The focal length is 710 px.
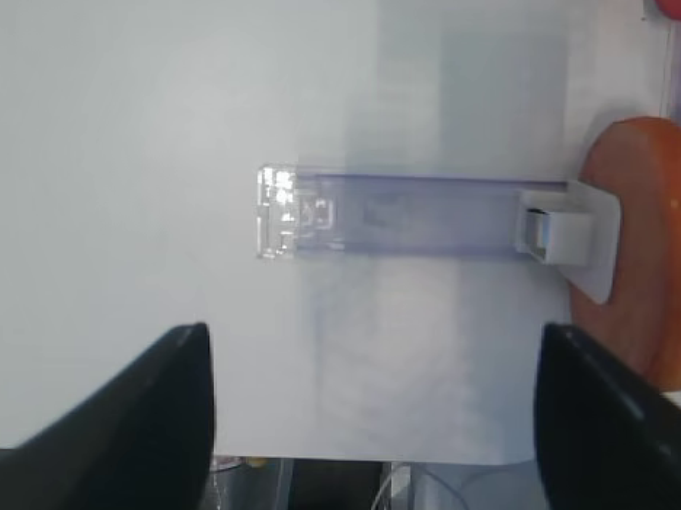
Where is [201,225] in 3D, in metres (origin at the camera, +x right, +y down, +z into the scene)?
(-0.058, -0.012, 0.302)

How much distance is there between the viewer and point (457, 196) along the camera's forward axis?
0.972ft

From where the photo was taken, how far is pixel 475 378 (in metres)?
0.317

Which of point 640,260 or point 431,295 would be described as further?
point 431,295

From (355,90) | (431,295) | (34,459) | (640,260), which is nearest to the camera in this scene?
(34,459)

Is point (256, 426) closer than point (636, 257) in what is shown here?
No

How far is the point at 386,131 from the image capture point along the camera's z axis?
291 mm

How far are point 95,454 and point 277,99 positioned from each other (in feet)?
0.733

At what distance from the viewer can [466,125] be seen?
0.290 meters

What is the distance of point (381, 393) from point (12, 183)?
0.178 metres

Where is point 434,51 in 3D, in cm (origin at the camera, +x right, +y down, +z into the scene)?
(3.8, -8.3, 28.2)

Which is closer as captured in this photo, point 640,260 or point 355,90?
point 640,260

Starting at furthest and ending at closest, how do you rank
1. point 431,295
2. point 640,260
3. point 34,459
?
point 431,295
point 640,260
point 34,459

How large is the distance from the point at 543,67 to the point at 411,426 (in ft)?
0.542

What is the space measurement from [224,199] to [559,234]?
135 mm

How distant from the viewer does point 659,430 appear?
8.4cm

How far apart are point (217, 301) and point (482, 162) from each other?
0.127 m

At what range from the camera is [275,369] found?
1.042 feet

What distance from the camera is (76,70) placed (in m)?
0.286

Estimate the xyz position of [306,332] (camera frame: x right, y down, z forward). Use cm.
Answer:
(-1.5, 3.3, 31.3)

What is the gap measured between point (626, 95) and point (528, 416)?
0.477ft

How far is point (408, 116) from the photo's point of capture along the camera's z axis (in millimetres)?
289

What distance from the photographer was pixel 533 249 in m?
0.273
